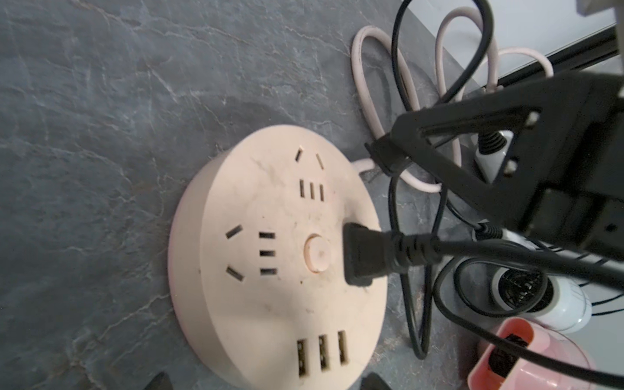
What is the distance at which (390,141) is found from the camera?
194mm

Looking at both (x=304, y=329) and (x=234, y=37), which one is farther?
(x=234, y=37)

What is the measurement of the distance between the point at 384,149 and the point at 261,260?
12.3 cm

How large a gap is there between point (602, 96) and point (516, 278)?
0.26 metres

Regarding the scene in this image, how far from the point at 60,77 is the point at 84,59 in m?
0.01

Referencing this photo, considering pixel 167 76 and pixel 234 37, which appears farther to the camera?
pixel 234 37

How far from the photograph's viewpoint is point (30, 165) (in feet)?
0.26

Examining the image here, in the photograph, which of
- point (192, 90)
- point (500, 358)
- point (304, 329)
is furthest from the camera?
point (500, 358)

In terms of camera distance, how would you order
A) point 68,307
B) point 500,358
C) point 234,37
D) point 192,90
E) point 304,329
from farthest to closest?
point 500,358
point 234,37
point 192,90
point 304,329
point 68,307

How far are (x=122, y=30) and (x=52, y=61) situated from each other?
0.03m

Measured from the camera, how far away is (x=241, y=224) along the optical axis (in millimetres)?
99

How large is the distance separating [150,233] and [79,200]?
0.03 m

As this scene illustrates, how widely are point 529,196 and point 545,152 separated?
0.02 metres

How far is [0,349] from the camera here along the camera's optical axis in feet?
0.21

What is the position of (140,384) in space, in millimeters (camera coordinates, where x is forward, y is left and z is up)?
(89, 59, -61)

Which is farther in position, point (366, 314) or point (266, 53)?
point (266, 53)

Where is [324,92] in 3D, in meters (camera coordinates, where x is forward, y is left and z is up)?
(0.208, -0.007, 0.065)

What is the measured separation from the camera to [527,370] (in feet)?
0.81

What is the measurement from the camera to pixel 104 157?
0.317ft

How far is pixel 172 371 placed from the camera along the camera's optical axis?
0.319ft

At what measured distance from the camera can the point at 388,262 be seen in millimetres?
131

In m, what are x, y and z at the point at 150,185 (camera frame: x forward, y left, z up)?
(0.107, 0.064, 0.004)

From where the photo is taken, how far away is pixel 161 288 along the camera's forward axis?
0.10 metres
